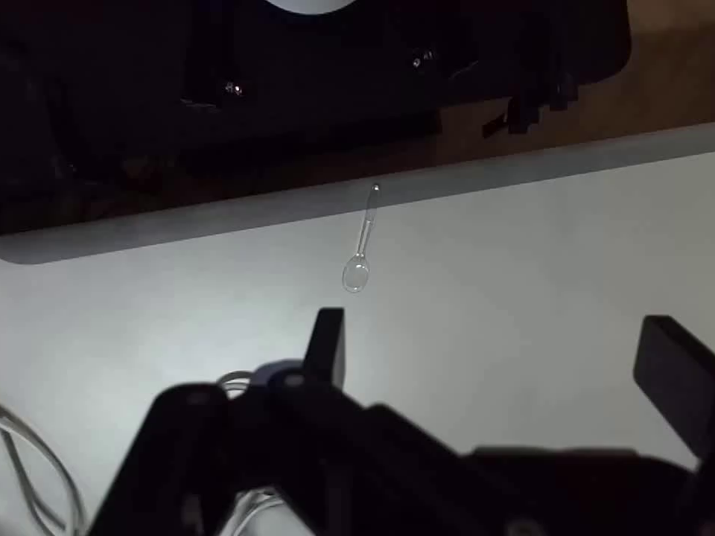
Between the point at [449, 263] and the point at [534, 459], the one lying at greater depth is the point at [449, 263].
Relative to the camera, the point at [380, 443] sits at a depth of 3.5 inches.
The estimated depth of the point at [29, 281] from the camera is 23.2 inches.
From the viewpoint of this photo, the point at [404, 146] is 50.4 inches away.
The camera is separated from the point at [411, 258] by 24.2 inches.
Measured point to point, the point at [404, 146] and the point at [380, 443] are 48.7 inches apart.
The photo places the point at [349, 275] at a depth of 24.0 inches.
